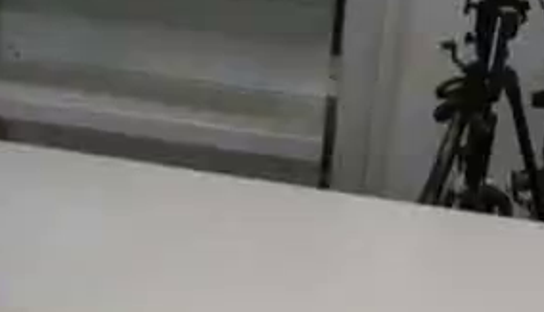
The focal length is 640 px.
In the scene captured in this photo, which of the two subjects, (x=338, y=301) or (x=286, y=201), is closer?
(x=338, y=301)

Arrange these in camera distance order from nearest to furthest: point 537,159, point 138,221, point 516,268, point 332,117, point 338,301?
point 338,301
point 516,268
point 138,221
point 332,117
point 537,159

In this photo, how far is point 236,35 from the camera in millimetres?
1516

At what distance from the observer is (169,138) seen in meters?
1.196

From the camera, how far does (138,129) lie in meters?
1.207

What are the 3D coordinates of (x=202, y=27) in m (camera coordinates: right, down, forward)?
(-0.150, -0.284, 1.535)

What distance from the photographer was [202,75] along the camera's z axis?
5.115 feet

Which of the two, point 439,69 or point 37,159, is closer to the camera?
point 37,159

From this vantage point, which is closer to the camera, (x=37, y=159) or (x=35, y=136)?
(x=37, y=159)

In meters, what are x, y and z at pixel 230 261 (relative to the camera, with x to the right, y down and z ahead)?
(-0.030, 0.079, 0.484)

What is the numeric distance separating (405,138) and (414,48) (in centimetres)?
22.1

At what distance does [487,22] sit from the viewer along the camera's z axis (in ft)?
3.731

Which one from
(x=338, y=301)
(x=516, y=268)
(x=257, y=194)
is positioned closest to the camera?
(x=338, y=301)

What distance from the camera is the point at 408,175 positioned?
1.615m

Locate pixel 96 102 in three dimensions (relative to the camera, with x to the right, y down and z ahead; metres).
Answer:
(-0.325, -0.096, 1.303)

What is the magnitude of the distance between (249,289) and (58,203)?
226 mm

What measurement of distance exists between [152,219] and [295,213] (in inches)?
4.94

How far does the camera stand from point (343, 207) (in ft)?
2.019

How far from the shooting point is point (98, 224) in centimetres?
54.0

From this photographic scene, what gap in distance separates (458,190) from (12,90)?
886 millimetres

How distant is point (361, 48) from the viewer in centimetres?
146.4

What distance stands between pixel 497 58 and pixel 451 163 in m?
0.233

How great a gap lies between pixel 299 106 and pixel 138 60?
1.426ft
